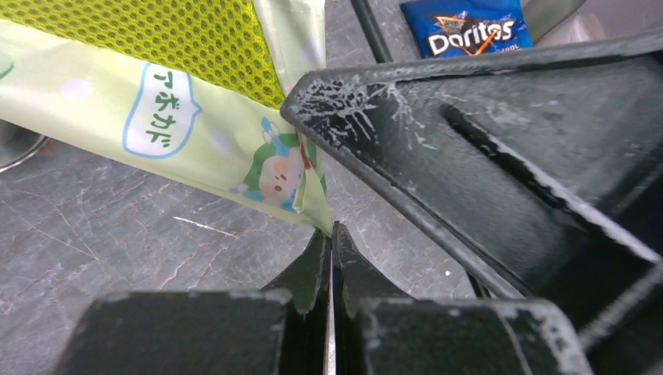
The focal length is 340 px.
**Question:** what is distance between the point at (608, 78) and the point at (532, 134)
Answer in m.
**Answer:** ~0.018 meters.

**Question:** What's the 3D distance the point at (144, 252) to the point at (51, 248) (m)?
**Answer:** ~0.075 meters.

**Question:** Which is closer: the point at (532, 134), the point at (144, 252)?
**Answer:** The point at (532, 134).

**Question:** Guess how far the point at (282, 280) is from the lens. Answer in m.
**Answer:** ~0.084 meters.

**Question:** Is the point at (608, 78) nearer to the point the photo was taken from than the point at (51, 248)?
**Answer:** Yes.

